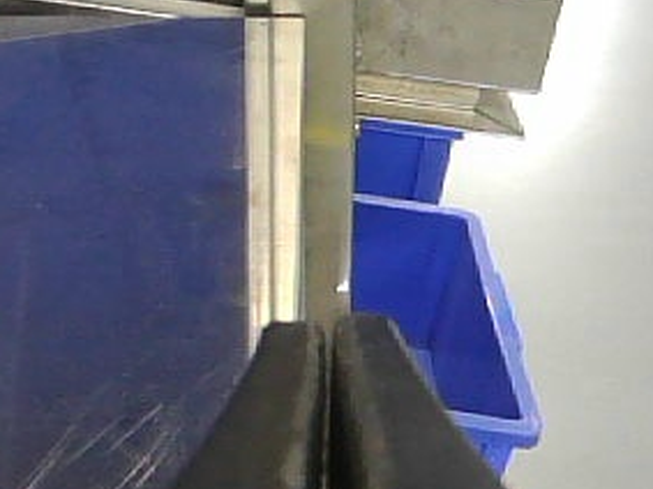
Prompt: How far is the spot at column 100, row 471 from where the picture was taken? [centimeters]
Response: About 32.8 cm.

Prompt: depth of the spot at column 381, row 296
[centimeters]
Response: The depth is 131.5 cm.

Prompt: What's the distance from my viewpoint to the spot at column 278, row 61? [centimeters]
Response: It's about 58.2 cm away.

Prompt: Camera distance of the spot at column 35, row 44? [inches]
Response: Estimated at 23.2 in.

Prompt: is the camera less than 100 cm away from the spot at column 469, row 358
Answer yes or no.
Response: No

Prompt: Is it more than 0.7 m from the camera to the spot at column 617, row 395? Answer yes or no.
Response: Yes

